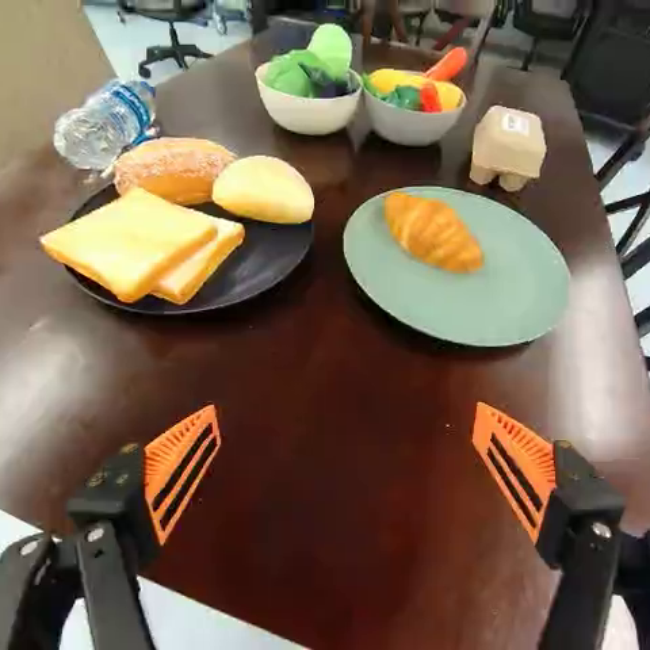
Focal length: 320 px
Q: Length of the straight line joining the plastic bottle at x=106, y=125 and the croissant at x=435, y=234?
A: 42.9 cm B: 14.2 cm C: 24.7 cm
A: A
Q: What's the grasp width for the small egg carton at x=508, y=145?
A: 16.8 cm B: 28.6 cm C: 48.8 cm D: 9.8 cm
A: D
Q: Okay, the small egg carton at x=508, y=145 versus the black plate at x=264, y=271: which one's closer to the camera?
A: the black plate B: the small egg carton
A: A
